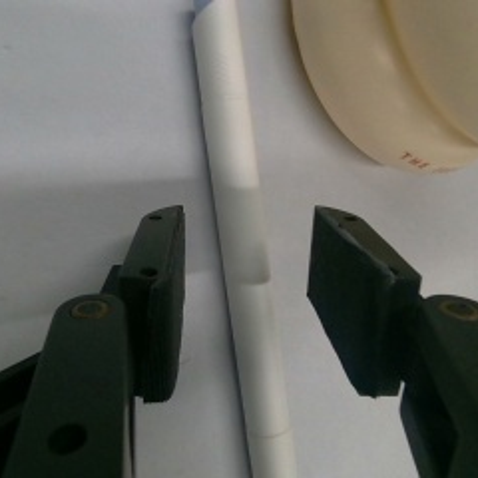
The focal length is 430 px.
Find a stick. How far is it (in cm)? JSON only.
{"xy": [241, 247], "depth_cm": 11.3}
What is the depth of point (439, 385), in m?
0.062
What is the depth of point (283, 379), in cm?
11.9
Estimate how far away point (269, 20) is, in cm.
13.0
